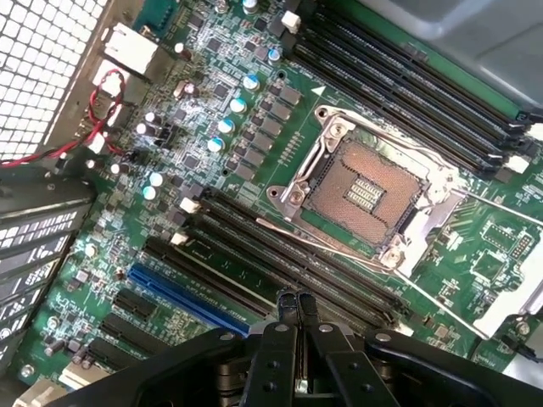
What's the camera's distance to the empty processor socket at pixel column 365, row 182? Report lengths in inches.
around 7.8 in

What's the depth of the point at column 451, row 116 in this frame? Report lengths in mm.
around 190 mm

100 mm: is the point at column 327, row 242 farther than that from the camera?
yes

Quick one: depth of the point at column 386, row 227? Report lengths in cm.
around 20.2 cm

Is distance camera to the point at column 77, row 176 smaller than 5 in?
no

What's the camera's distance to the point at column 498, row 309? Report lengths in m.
around 0.153 m

